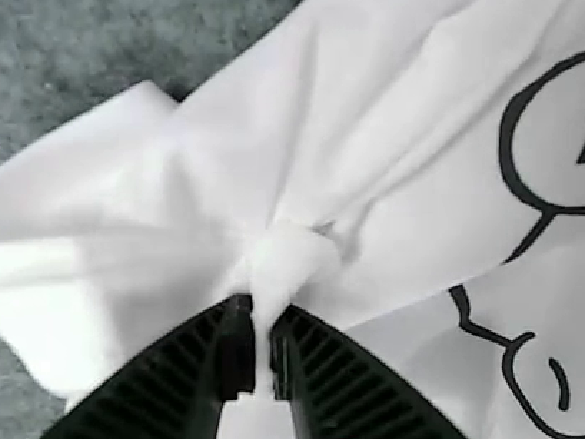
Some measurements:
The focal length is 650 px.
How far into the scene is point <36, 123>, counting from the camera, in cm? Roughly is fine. 12
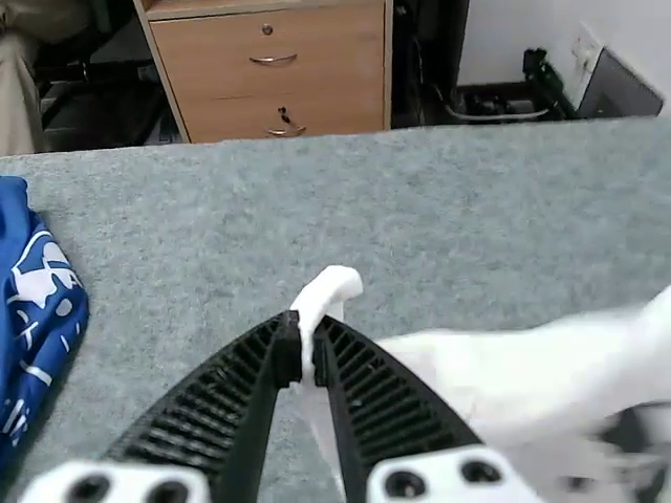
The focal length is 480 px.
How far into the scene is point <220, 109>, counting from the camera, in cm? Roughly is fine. 111
